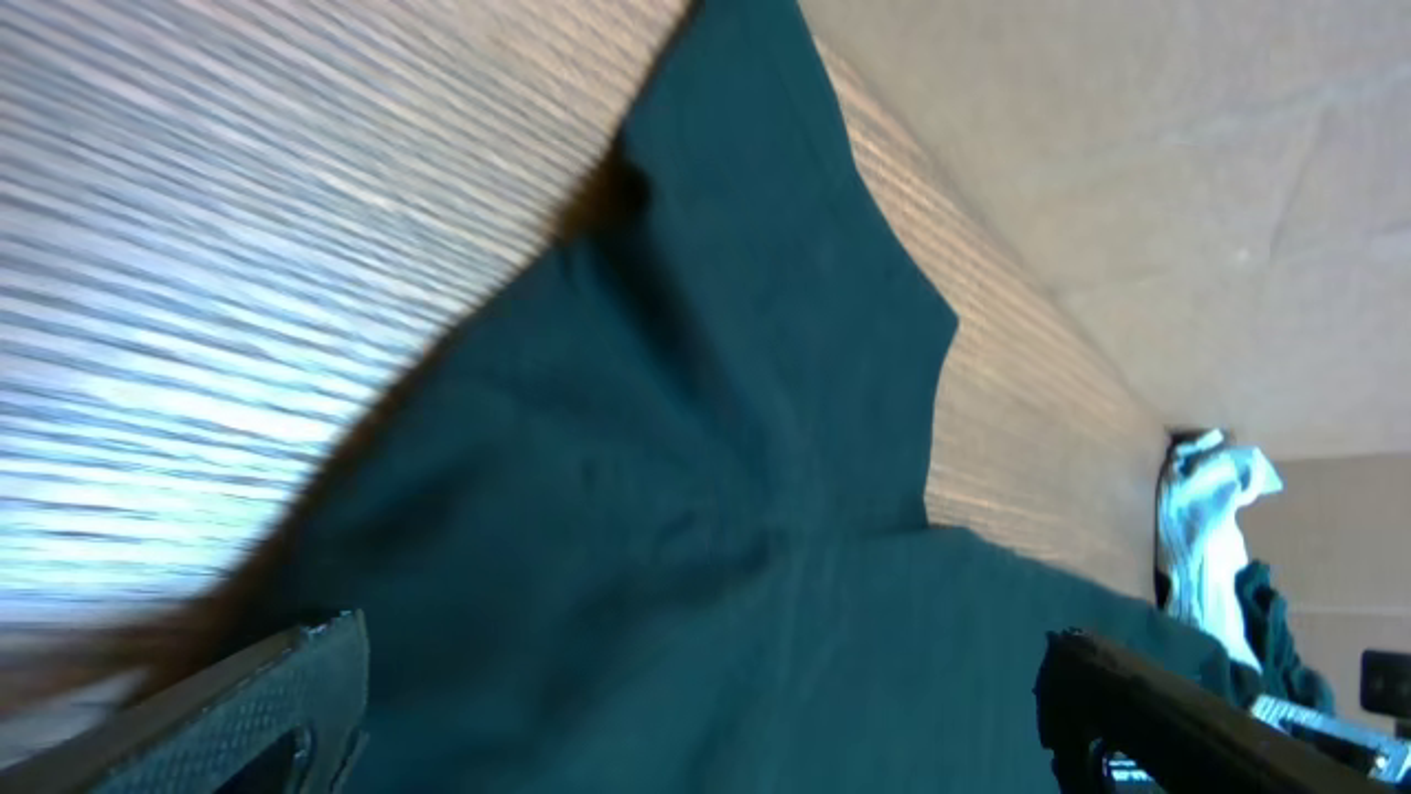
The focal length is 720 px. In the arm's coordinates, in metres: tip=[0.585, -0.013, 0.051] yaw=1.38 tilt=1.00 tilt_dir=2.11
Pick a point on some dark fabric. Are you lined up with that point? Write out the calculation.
Dark fabric: pixel (640, 559)
Going straight down, the gripper lands at: (493, 612)
Error right in the picture ≈ 0.039 m
Error up in the picture ≈ 0.007 m
Picture right, in the arm's axes = (cos(yaw), sin(yaw)) = (cos(1.38), sin(1.38)) = (0.190, 0.982)
Picture up, in the arm's axes = (-sin(yaw), cos(yaw)) = (-0.982, 0.190)
Move = error right × picture right + error up × picture up = 0.039 × (0.190, 0.982) + 0.007 × (-0.982, 0.190) = (0.001, 0.040) m
Target = tip + move = (0.585, -0.013) + (0.001, 0.040) = (0.586, 0.027) m
Distance to move = √(0.001² + 0.040²) = 0.040 m
Lined up (within 0.02 m)? 0.040 ≥ 0.02, so no
